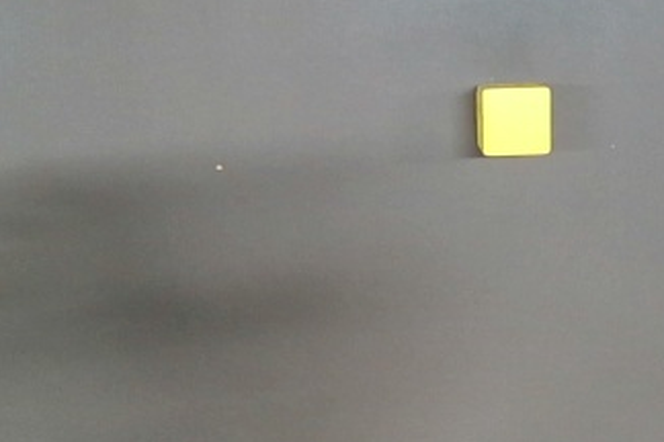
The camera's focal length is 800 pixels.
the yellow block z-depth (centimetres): 58
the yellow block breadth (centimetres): 5
